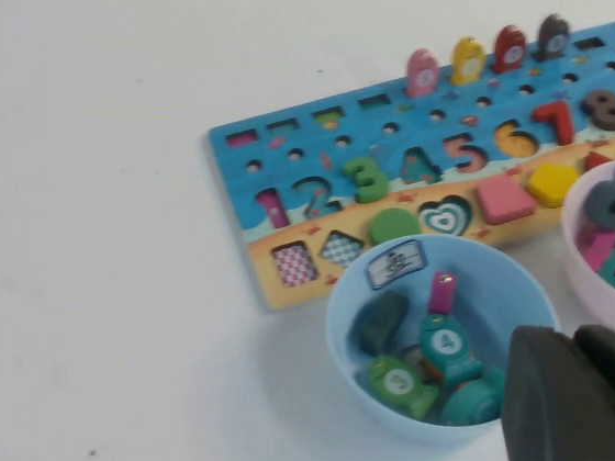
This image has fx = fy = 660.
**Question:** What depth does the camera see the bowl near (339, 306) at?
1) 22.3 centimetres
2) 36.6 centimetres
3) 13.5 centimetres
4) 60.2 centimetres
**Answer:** 2)

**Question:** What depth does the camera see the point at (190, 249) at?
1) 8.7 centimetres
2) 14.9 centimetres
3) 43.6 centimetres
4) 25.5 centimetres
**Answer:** 3)

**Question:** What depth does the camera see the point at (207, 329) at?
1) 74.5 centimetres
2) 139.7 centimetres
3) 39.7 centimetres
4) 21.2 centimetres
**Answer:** 3)

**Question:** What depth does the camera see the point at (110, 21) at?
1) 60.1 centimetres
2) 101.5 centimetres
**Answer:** 1)

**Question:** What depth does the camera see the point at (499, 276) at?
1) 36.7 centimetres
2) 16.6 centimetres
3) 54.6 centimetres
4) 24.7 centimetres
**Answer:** 1)

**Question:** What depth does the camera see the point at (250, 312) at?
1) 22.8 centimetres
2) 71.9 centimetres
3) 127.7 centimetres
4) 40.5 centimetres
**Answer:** 4)

